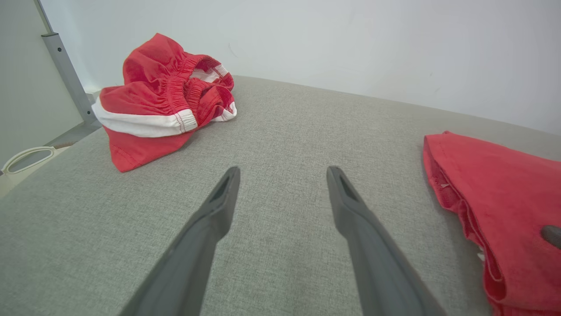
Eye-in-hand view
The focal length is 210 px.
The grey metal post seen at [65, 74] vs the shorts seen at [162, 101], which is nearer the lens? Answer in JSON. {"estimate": "shorts"}
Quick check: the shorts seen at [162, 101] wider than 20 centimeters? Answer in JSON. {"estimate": false}
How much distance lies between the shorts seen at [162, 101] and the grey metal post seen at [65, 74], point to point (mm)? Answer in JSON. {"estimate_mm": 719}
